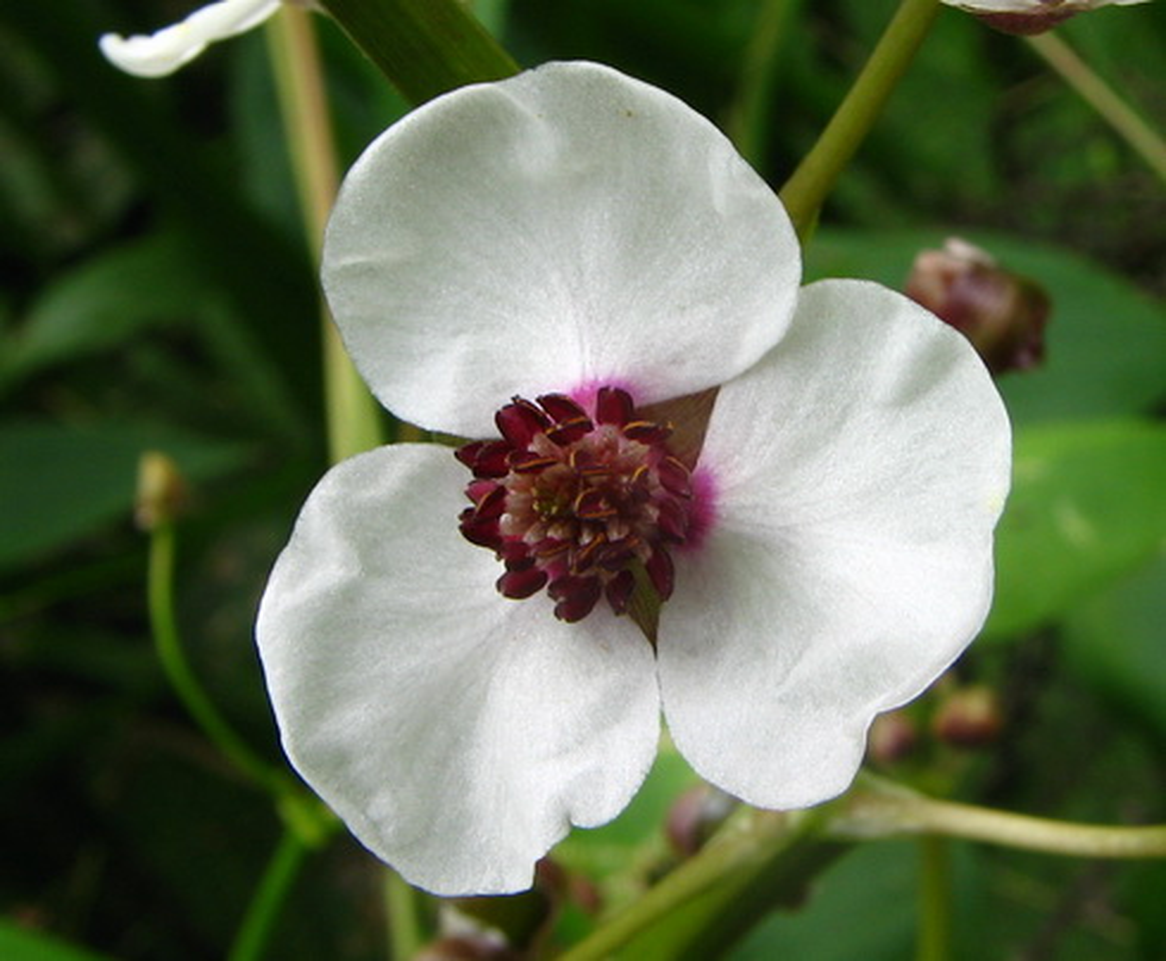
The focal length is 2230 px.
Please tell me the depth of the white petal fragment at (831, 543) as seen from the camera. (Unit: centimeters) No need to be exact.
It's about 6 centimeters away.
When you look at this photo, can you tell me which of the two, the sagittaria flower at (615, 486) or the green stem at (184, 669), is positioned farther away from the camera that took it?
The green stem, I'd say.
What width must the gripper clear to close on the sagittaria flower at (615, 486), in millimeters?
I'd estimate 21 millimeters.
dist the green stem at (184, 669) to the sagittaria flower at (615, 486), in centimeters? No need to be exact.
About 3 centimeters.
